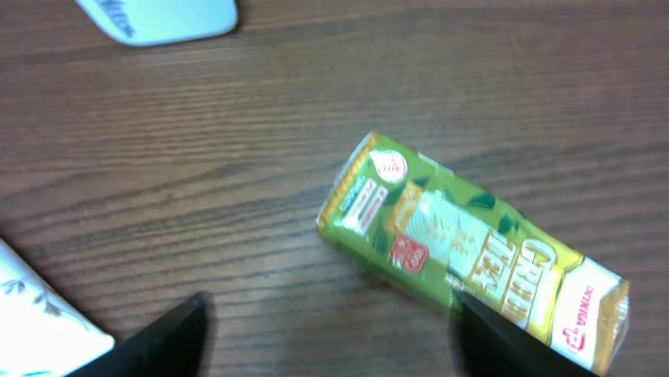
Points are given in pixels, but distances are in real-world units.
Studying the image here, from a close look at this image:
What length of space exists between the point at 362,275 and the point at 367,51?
0.14 m

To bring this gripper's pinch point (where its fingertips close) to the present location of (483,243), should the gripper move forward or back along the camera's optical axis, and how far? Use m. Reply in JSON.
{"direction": "forward", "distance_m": 0.054}

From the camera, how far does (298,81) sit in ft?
0.71

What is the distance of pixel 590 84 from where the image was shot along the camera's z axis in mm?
200

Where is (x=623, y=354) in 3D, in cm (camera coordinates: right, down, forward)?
(14.4, 8.2, 16.5)

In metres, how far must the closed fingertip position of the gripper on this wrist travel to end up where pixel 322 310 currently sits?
0.09

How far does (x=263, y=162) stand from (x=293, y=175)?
20 mm

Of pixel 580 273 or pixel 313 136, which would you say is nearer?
pixel 580 273

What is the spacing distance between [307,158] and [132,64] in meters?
0.14

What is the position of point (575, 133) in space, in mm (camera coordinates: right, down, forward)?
(141, -31, 194)

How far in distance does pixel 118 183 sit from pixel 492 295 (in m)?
0.22

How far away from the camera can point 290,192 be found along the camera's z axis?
19.9cm

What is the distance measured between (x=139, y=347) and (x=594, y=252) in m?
0.21

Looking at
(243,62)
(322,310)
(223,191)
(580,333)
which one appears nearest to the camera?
(580,333)

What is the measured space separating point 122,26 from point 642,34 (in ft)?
1.05

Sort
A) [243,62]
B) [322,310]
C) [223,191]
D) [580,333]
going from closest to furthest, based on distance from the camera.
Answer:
[580,333] → [322,310] → [223,191] → [243,62]

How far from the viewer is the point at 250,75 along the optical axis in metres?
0.22

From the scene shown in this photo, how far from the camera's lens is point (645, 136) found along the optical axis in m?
0.19

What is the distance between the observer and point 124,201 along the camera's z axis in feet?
0.67

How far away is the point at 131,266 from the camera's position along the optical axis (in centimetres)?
19.6

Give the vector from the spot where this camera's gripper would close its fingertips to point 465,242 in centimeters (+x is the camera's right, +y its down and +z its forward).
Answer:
(5.9, -1.1, 5.3)

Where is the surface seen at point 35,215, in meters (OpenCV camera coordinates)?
(-0.184, 0.018, 0.208)

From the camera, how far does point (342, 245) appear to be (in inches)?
6.07

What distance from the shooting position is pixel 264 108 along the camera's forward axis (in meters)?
0.21

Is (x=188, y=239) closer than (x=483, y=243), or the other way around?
(x=483, y=243)

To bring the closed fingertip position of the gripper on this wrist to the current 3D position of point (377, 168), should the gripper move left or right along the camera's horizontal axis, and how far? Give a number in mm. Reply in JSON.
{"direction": "right", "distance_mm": 22}

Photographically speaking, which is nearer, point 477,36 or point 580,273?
point 580,273
